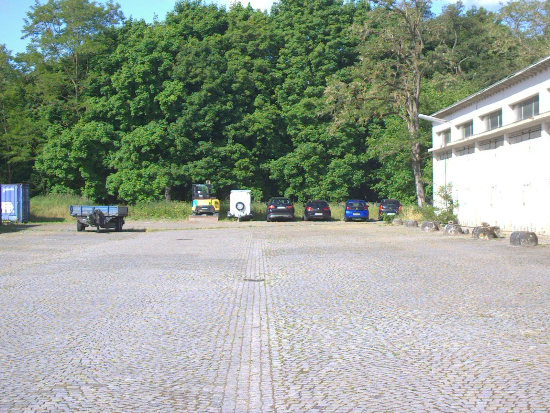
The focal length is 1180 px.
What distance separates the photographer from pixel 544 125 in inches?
1577

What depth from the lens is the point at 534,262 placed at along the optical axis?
26171 mm

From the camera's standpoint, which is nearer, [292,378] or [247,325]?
[292,378]

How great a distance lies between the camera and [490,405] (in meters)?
8.51

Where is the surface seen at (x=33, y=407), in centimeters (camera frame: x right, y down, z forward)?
(-182, 151, 891)

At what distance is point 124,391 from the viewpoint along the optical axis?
9.58 meters

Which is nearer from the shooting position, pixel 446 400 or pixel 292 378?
pixel 446 400

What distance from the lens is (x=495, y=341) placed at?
479 inches

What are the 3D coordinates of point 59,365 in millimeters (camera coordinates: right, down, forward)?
(-2070, 1510, 11293)

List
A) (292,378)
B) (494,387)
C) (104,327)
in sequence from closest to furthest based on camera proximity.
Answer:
(494,387) < (292,378) < (104,327)

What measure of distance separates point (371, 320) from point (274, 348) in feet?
8.89

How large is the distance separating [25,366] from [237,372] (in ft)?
6.73

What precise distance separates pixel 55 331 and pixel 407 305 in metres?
5.24

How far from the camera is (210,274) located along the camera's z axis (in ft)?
86.2

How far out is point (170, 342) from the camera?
13213 mm

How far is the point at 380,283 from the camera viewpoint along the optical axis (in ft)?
71.1

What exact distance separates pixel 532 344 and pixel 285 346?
2574 millimetres

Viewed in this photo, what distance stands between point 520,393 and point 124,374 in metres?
3.68

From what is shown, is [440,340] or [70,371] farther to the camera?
[440,340]

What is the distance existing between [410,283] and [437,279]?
83cm

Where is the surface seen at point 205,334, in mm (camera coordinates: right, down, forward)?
(-834, 1514, 14021)

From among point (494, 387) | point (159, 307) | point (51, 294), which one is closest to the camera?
point (494, 387)

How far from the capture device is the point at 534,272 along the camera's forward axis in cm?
2252
